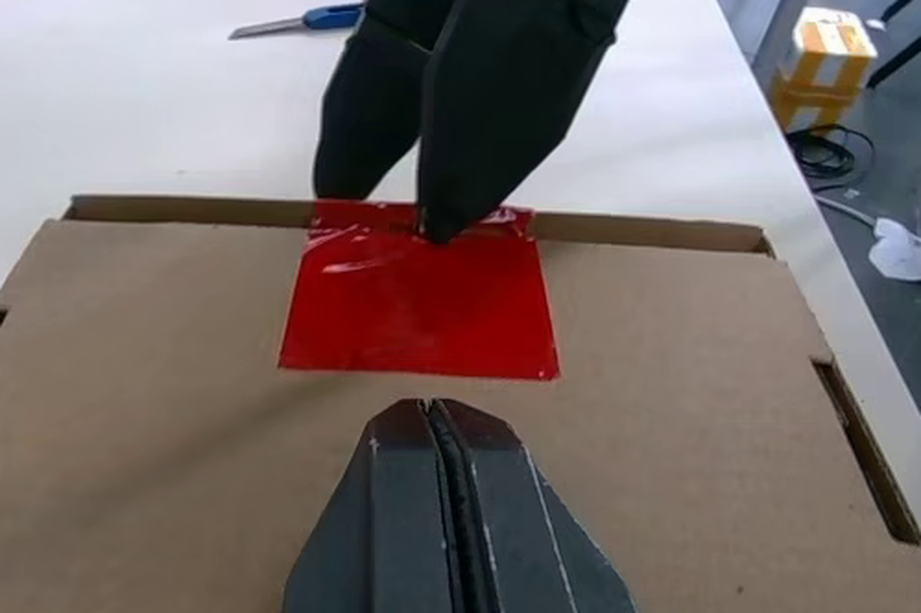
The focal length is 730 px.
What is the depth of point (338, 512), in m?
0.07
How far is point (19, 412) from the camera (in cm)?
11.2
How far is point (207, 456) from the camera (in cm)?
10.5
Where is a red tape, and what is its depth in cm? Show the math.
Location: (419, 309)
Edge pixels: (295, 284), (546, 295)
Apparent size = sqrt((546 - 295)**2 + (295 - 284)**2) = 251 px
Actual size ~ 4.5 cm
Distance from the camera = focal length * actual size / apparent size = 730 * 4.5 / 251 = 13.1 cm
